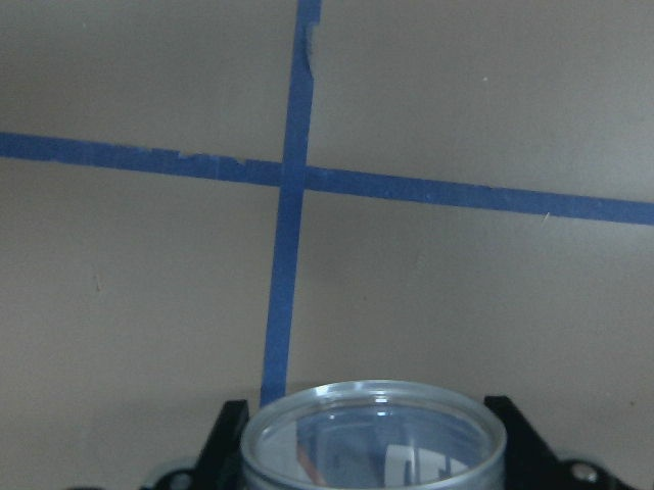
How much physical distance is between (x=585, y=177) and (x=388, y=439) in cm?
13.9

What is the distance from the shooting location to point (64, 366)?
7.35 inches

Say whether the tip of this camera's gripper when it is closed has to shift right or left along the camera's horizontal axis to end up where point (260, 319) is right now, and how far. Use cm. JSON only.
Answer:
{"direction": "left", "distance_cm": 4.0}

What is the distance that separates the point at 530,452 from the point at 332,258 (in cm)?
10.4

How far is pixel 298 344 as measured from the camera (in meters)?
0.20

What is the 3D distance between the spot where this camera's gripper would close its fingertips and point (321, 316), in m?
0.05

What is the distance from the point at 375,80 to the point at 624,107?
0.11 meters

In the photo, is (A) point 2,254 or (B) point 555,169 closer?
(A) point 2,254

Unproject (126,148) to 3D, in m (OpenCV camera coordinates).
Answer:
(-0.080, -0.039, 0.188)

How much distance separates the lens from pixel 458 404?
0.18m

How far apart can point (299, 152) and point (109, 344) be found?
0.355 feet

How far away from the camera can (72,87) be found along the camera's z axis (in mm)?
186

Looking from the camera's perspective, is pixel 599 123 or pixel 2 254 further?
pixel 599 123

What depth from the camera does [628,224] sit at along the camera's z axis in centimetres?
20.8

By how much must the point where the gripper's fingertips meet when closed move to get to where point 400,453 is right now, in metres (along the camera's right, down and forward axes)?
(0.013, 0.014, 0.004)

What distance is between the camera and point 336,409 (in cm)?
17.2

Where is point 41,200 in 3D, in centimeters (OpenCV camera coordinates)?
(-11.2, -1.8, 18.6)

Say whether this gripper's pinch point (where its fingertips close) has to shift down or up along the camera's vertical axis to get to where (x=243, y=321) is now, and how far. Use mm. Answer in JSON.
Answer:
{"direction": "up", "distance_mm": 28}

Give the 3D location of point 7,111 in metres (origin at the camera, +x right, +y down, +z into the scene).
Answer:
(-0.125, -0.053, 0.184)

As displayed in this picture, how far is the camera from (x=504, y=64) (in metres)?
0.20

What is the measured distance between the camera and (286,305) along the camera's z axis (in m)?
0.19

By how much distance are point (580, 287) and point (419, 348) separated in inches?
2.99

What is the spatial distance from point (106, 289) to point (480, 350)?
15.6cm

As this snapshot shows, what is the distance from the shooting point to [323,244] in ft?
0.64
